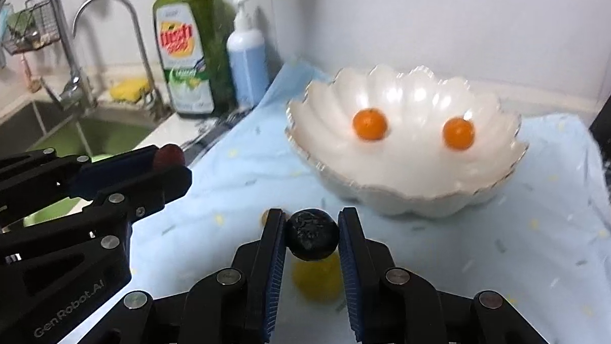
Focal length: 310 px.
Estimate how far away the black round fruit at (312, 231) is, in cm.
12.1
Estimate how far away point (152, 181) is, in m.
0.13
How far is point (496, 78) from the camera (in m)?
0.43
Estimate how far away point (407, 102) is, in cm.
45.0
